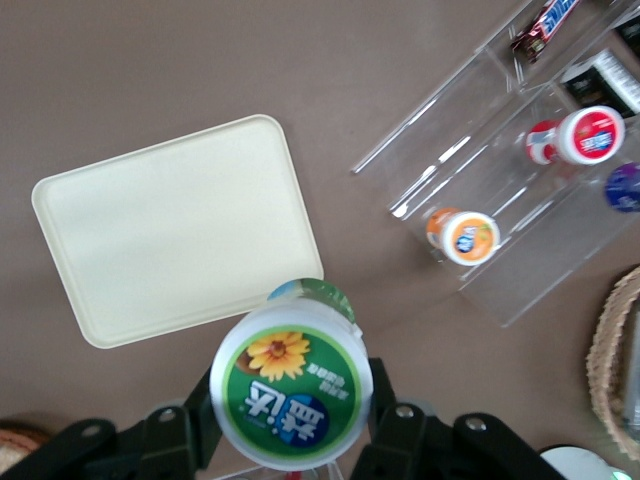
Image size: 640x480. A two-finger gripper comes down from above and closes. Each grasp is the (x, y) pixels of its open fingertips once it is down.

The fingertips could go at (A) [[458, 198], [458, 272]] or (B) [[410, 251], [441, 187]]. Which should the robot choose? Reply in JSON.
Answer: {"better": "A", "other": "slips"}

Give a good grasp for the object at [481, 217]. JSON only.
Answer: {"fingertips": [[445, 266], [476, 202]]}

